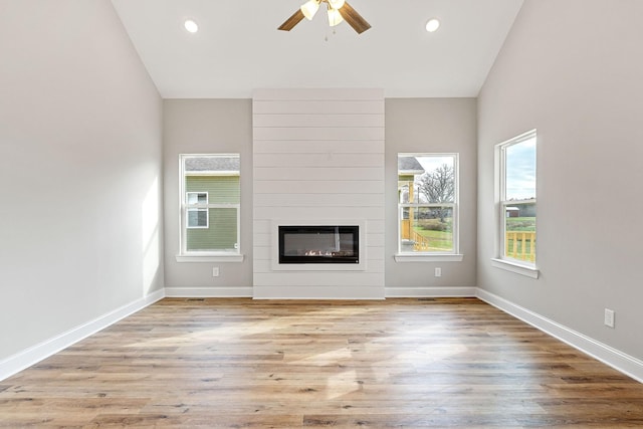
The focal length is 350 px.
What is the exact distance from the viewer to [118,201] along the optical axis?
12.5 feet

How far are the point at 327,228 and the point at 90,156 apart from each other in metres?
2.81

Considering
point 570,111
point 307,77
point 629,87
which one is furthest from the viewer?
point 307,77

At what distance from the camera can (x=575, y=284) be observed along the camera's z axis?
3.02 m

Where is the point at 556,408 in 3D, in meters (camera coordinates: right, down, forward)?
(1.38, 1.14, 2.05)

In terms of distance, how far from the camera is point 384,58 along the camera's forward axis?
4.36 meters

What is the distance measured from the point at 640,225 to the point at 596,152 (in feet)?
2.24

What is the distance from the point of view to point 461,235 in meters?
4.88

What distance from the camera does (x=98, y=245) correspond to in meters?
3.49

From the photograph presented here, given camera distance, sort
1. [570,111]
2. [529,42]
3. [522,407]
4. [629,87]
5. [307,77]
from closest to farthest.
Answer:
1. [522,407]
2. [629,87]
3. [570,111]
4. [529,42]
5. [307,77]

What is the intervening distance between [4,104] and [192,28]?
2152 millimetres

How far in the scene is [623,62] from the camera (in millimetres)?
2504

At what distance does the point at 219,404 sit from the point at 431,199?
3.83m

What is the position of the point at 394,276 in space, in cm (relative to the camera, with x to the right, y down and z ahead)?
(102, 87, 488)

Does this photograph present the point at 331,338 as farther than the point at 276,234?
No

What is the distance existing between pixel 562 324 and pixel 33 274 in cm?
450

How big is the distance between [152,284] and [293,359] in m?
2.68

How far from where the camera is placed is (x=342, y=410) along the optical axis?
2037 millimetres

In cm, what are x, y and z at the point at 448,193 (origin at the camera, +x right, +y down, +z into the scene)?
(180, -30, 494)

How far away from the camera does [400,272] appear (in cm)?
489

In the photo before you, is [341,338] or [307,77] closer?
[341,338]

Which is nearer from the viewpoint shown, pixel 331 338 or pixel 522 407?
pixel 522 407

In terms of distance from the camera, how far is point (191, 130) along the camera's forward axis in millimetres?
4879
